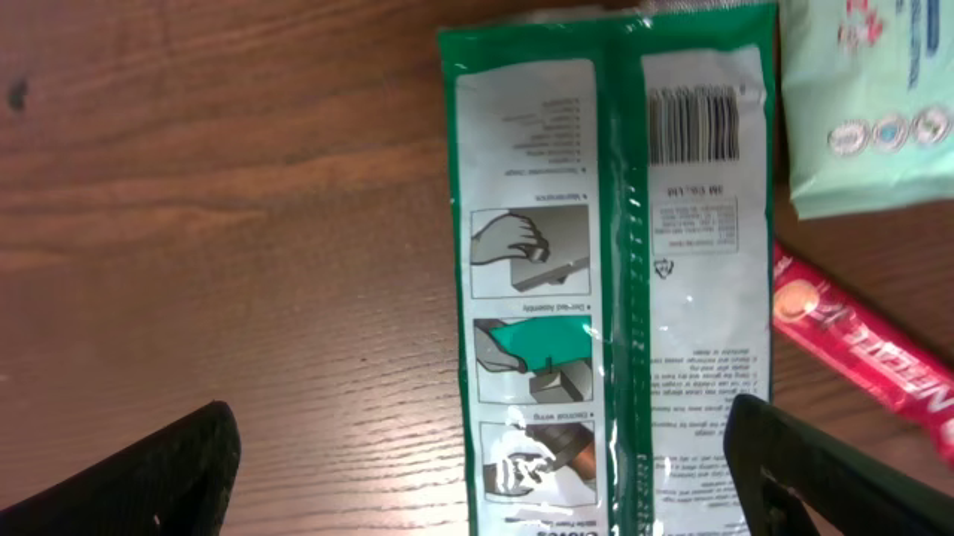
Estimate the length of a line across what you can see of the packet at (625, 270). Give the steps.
Real size ≈ 13.2 cm
Opposite edges: (456, 273), (769, 269)
Size in the image = √((769 - 456)² + (273 - 269)²) = 313 px
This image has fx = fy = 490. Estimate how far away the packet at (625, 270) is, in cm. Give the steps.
Depth = focal length · real size / size in the image = 490 · 13.2 / 313 = 20.7 cm
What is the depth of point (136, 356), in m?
0.24
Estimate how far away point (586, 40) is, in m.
0.20
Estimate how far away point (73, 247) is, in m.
0.24
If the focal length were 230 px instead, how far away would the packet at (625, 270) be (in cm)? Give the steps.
Depth = focal length · real size / size in the image = 230 · 13.2 / 313 = 9.7 cm
